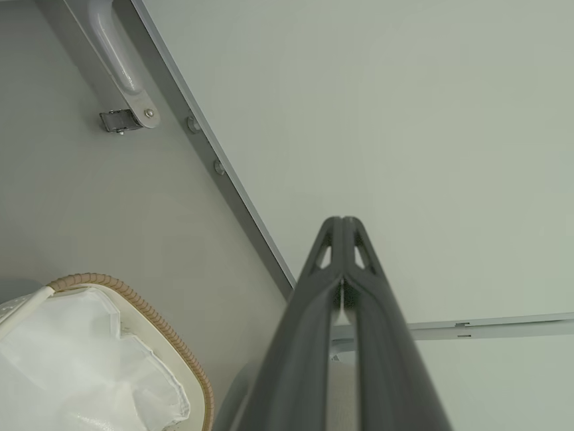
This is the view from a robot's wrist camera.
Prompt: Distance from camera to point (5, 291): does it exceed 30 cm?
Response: Yes.

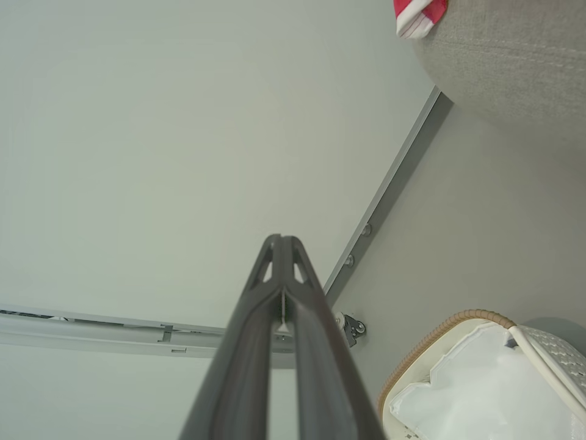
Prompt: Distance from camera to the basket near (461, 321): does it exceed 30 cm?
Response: Yes.

